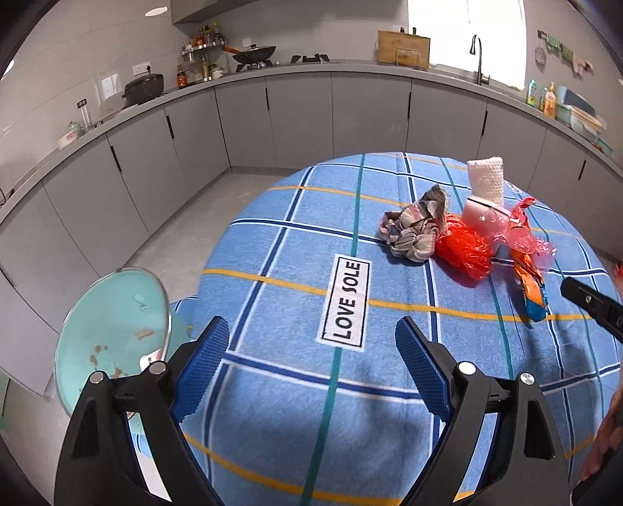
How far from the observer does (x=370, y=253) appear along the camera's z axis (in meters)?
0.243

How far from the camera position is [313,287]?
0.211 meters

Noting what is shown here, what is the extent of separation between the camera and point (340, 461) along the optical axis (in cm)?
10.6

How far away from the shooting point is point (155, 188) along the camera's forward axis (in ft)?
3.632

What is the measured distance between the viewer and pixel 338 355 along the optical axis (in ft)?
0.547

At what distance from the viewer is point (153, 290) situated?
257 mm

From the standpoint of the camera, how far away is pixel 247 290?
20.6cm

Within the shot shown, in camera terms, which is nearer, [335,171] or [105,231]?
[335,171]

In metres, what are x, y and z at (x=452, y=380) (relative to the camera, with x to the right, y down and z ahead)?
(0.048, 0.042, 0.064)

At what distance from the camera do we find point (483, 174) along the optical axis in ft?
0.671

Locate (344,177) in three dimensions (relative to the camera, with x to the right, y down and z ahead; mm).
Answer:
(48, -117, 341)

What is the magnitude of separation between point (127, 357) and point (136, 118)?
1.161 metres

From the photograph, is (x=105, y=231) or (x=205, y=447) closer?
(x=205, y=447)

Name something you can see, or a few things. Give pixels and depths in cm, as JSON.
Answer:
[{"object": "round pale-green bin", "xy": [113, 331], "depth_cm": 27.6}, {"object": "tablecloth", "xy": [296, 428], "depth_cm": 12.4}]

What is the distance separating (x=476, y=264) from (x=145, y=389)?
9.87 inches

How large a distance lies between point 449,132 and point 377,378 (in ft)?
4.416

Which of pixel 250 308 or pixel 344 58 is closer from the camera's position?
pixel 250 308

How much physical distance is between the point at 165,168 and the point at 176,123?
0.926 feet
